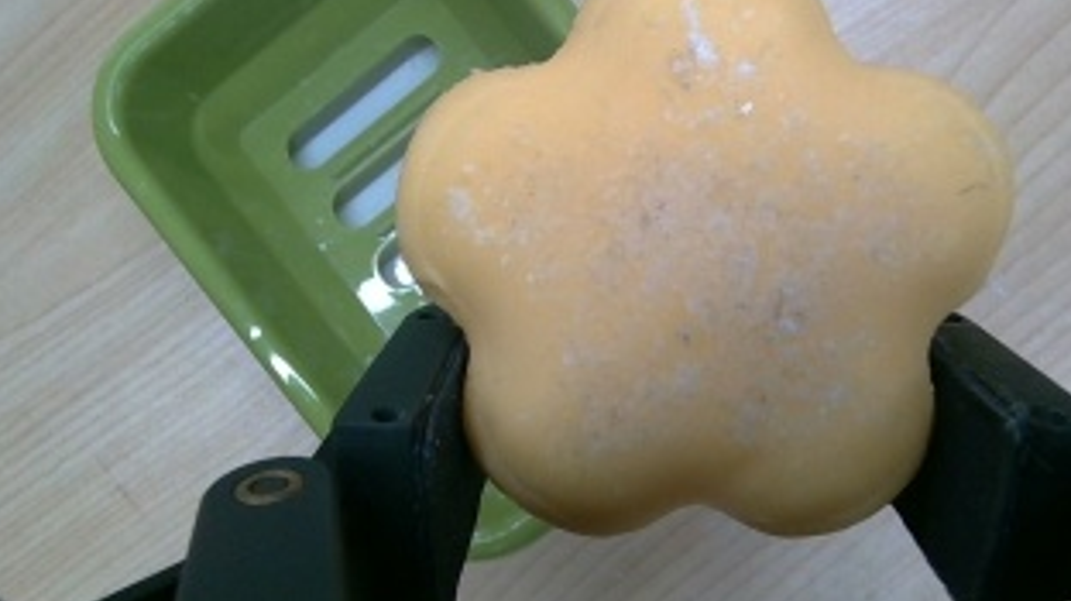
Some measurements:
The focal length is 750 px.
Measured horizontally, which side edge of the photo is a longer distance from the orange flower-shaped soap: right or left? Answer: left
Moving sideways at a steady speed, the orange flower-shaped soap would exit the picture slowest by heading which way, left or right? Answer: left
